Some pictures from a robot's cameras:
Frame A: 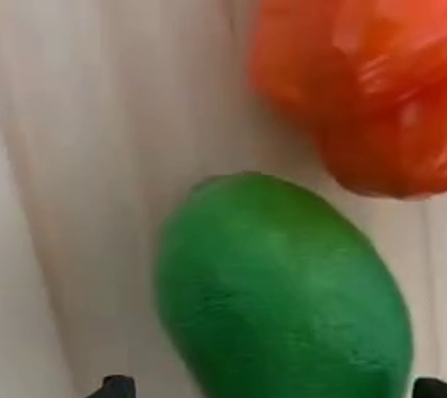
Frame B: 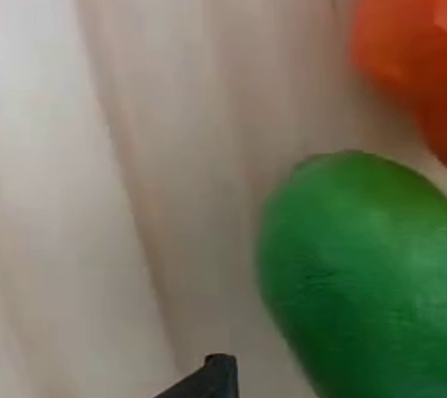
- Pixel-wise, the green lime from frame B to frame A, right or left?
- left
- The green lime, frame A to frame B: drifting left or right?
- right
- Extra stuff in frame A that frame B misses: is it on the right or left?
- right
